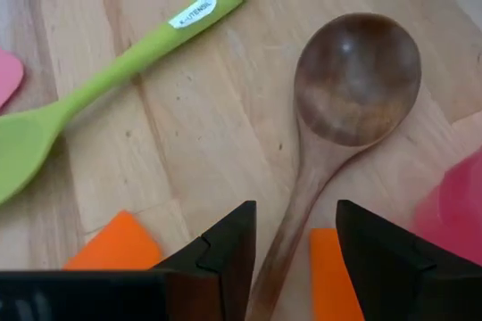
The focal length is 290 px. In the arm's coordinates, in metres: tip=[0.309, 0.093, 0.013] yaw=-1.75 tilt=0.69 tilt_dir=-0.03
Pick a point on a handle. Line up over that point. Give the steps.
Handle: at (292, 214)
Going straight down, the gripper lands at: (297, 219)
Error right in the image ≈ -0.003 m
Error up in the image ≈ 0.003 m
Image right, in the arm's axes = (cos(yaw), sin(yaw)) = (cos(-1.75), sin(-1.75)) = (-0.178, -0.984)
Image up, in the arm's axes = (-sin(yaw), cos(yaw)) = (0.984, -0.178)
Move = error right × image right + error up × image up = -0.003 × (-0.178, -0.984) + 0.003 × (0.984, -0.178) = (0.003, 0.002) m
Target = tip + move = (0.309, 0.093) + (0.003, 0.002) = (0.312, 0.095) m
Distance to move = √(0.003² + 0.002²) = 0.004 m
Lined up before the move (within 0.02 m)? 0.004 < 0.02, so yes
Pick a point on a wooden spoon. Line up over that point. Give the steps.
Wooden spoon: at (355, 80)
Going straight down, the gripper lands at: (297, 219)
Error right in the image ≈ 0.030 m
Error up in the image ≈ 0.064 m
Image right, in the arm's axes = (cos(yaw), sin(yaw)) = (cos(-1.75), sin(-1.75)) = (-0.178, -0.984)
Image up, in the arm's axes = (-sin(yaw), cos(yaw)) = (0.984, -0.178)
Move = error right × image right + error up × image up = 0.030 × (-0.178, -0.984) + 0.064 × (0.984, -0.178) = (0.058, -0.041) m
Target = tip + move = (0.309, 0.093) + (0.058, -0.041) = (0.367, 0.052) m
Distance to move = √(0.058² + (-0.041)²) = 0.071 m
Lined up before the move (within 0.02 m)? 0.071 ≥ 0.02, so no
